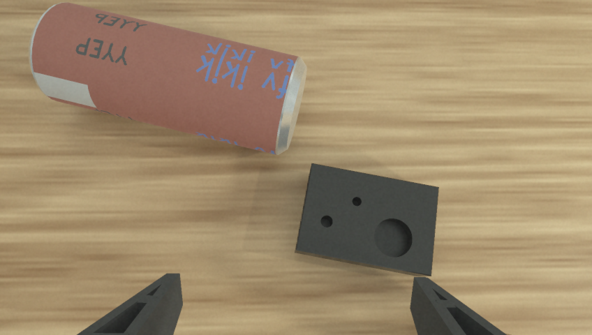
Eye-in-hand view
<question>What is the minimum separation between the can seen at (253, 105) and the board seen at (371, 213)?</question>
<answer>15 mm.</answer>
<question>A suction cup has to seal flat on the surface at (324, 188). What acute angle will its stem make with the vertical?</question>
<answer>0°.</answer>
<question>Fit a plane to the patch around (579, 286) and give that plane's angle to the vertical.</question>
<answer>90°.</answer>
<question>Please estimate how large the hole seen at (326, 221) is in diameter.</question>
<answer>6 mm.</answer>
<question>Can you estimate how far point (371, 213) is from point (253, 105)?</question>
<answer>81 mm.</answer>
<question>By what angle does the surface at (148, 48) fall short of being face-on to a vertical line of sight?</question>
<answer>0°.</answer>
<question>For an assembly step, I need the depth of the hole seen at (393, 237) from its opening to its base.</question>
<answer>8 mm.</answer>
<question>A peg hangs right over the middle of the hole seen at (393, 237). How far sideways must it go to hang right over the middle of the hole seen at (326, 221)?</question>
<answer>35 mm.</answer>
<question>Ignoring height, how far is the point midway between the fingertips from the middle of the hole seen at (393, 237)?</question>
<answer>58 mm.</answer>
